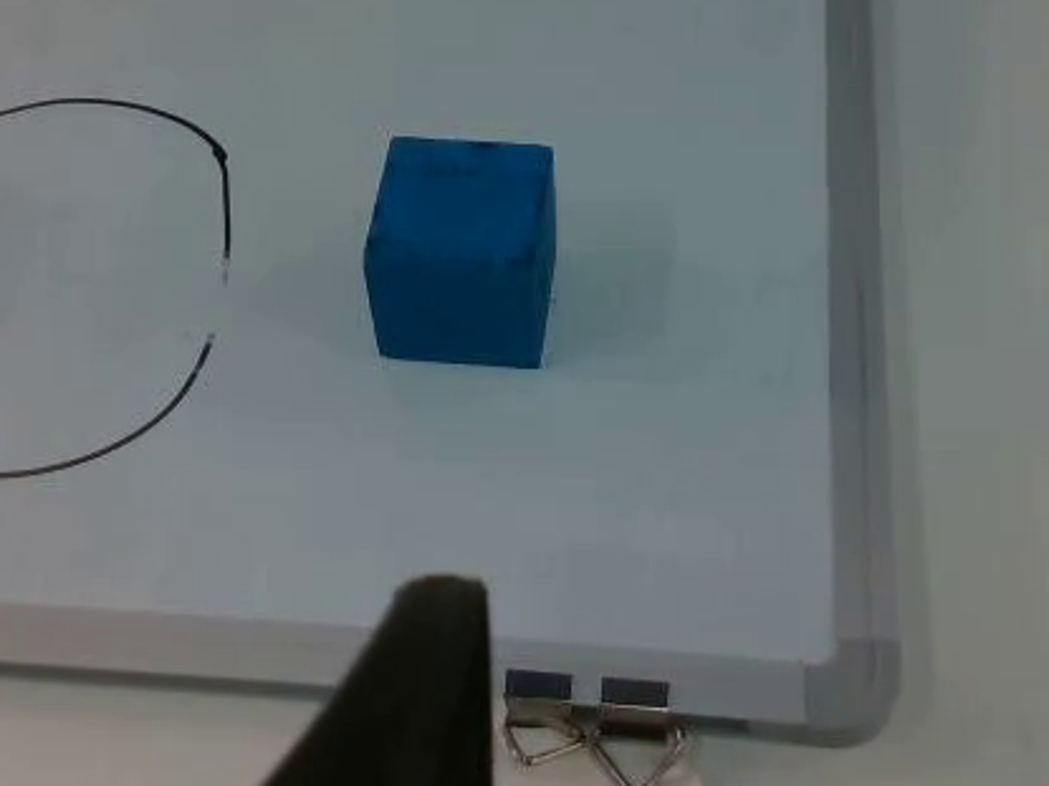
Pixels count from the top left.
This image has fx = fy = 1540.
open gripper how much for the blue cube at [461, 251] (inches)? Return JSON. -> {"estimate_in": 2.2}
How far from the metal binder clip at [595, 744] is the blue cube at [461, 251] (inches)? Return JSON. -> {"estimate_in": 5.4}
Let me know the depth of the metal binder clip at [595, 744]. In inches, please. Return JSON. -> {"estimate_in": 15.6}
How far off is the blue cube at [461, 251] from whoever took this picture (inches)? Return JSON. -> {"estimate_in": 17.2}
